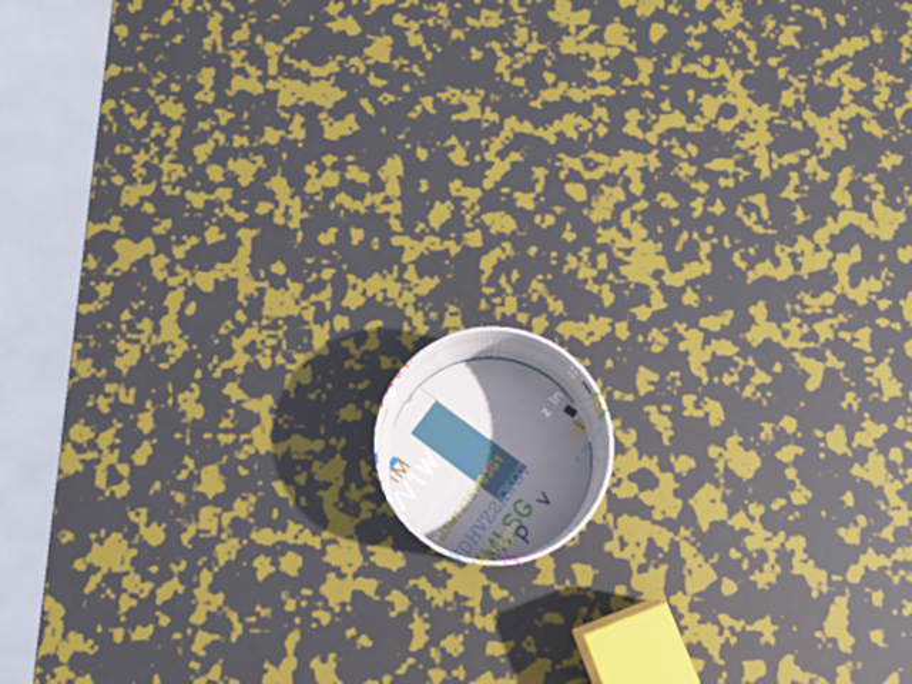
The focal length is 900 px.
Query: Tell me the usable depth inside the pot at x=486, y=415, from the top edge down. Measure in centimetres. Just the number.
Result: 4.9
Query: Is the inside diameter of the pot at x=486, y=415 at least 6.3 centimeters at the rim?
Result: Yes.
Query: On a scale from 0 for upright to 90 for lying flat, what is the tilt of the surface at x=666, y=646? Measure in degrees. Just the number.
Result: 90
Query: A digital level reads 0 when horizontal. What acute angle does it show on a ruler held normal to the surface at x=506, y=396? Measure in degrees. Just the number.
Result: 90
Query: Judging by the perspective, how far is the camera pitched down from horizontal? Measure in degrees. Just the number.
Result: 75
